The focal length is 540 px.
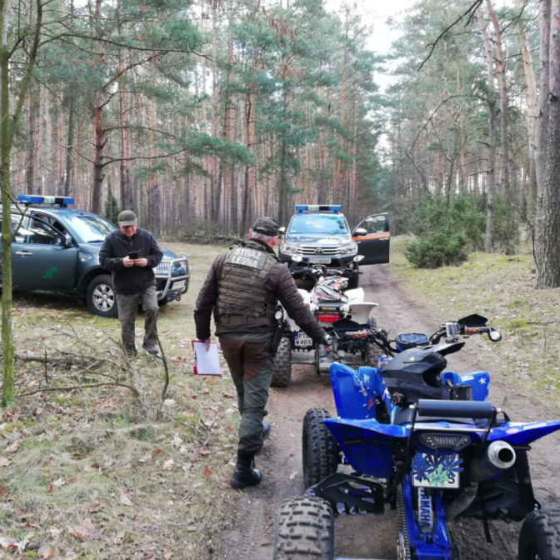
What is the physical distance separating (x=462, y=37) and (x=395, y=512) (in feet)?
91.2

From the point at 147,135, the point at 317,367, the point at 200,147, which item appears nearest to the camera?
the point at 317,367

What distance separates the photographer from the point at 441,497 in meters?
2.59

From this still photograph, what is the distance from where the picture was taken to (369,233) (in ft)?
46.4

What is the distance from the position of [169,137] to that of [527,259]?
12.0 m

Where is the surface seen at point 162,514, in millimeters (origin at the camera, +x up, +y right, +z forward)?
(-1530, -769, 3520)

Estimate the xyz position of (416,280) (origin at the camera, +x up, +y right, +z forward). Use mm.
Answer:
(-10, 3874, 15198)

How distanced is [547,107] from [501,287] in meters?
3.95

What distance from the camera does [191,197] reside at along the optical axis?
44.5 m

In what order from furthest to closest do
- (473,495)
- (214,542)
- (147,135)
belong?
(147,135), (214,542), (473,495)

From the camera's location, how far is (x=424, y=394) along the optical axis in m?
2.88

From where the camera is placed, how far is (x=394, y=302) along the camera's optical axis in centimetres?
1246

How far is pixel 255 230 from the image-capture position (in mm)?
4052

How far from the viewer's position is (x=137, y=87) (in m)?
18.8

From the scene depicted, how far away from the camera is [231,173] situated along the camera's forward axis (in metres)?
31.6

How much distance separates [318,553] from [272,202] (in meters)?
50.3

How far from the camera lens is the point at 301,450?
478cm

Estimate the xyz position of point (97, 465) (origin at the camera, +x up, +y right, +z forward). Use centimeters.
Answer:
(-135, -133, 393)

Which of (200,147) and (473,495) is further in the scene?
(200,147)

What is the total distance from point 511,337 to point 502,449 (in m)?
6.47

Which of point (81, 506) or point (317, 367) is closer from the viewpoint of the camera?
point (81, 506)

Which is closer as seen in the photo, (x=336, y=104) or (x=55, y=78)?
(x=55, y=78)

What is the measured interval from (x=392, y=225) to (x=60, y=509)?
139ft
